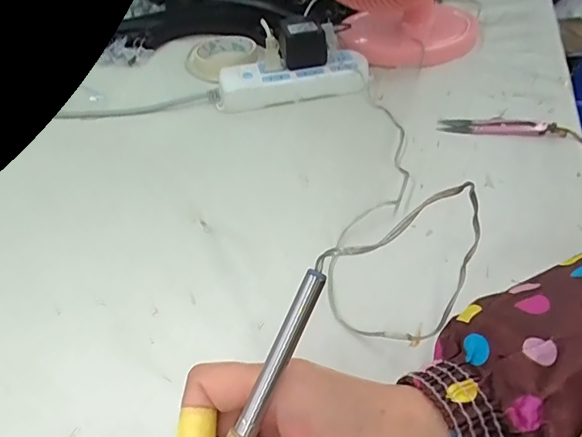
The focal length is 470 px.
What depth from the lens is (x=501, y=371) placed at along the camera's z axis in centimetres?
21.5

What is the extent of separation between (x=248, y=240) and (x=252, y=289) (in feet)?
0.18

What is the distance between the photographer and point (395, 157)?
1.531ft

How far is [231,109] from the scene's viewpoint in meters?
0.57

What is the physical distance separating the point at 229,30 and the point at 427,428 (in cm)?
66.9

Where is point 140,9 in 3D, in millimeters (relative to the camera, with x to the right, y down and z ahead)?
(-271, -377, 842)

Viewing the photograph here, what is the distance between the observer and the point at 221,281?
1.161 feet

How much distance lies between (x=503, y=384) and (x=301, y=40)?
459mm

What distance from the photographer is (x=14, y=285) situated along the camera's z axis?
383 millimetres

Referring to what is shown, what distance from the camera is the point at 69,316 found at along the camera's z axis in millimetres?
346

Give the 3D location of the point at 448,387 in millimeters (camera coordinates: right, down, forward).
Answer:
(72, 78, 213)

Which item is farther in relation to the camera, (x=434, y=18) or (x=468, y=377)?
(x=434, y=18)

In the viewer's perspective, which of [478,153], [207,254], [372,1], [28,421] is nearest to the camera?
[28,421]

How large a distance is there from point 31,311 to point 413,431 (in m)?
0.29

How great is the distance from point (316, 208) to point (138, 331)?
7.09 inches

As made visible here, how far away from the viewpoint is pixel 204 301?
344mm

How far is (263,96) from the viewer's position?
568mm

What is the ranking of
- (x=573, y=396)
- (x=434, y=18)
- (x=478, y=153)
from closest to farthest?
(x=573, y=396), (x=478, y=153), (x=434, y=18)

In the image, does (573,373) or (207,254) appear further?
(207,254)

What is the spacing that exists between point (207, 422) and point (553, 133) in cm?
42.5

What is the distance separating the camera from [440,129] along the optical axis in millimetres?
497

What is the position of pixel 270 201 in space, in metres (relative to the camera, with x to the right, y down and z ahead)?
(-0.019, -0.015, 0.431)

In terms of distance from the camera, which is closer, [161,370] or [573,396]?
[573,396]
